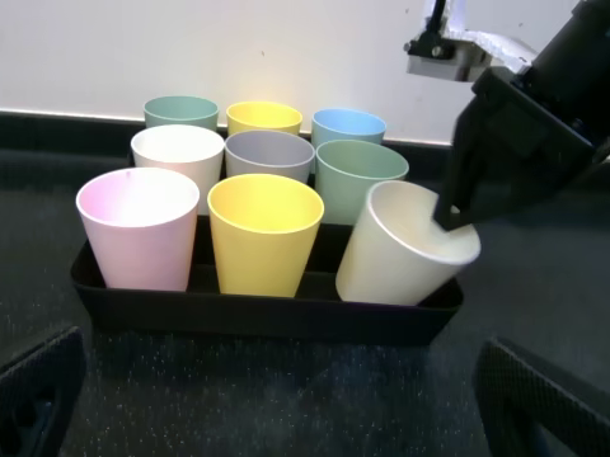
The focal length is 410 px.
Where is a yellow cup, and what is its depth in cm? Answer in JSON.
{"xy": [263, 235], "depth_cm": 25.3}
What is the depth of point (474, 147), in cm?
23.1
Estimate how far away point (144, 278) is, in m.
0.27
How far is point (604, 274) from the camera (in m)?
0.40
